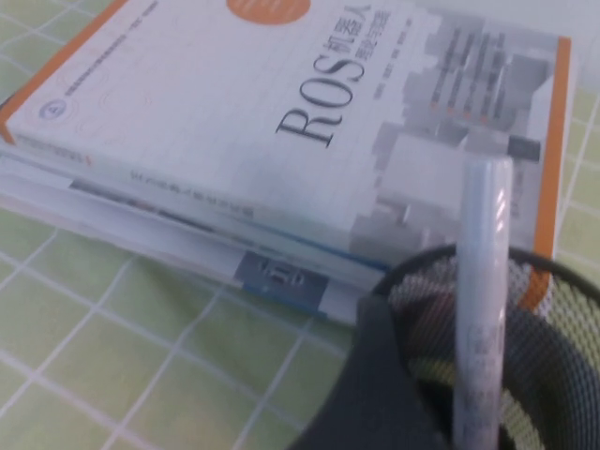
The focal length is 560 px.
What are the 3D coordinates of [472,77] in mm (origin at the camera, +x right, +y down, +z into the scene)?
(98, -84, 311)

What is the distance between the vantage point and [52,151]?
0.885 ft

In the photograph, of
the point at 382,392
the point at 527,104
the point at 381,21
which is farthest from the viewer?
the point at 381,21

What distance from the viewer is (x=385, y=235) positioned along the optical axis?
24.2cm

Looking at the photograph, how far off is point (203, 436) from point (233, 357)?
0.130ft

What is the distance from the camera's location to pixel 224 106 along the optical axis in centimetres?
28.4

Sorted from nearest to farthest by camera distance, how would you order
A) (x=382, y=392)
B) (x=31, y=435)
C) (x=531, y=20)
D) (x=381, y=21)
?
(x=382, y=392) → (x=31, y=435) → (x=381, y=21) → (x=531, y=20)

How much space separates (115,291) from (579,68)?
0.357 metres

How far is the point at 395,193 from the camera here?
255 millimetres

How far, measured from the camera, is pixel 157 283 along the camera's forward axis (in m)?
0.301

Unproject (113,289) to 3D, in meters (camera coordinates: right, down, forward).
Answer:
(-0.094, 0.030, 0.299)

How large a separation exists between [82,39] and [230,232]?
14.1 cm

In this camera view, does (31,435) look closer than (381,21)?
Yes

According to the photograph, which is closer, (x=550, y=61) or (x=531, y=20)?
(x=550, y=61)

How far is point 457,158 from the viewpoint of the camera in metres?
0.271

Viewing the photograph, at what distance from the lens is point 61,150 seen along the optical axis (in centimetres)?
26.8

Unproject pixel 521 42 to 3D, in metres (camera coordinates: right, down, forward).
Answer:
(0.134, -0.111, 0.334)

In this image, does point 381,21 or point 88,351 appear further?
point 381,21

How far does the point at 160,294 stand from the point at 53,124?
99 millimetres

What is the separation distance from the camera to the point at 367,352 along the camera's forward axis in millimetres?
88

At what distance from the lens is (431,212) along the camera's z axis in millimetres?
250

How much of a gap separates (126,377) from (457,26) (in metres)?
0.270

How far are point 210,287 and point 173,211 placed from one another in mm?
53
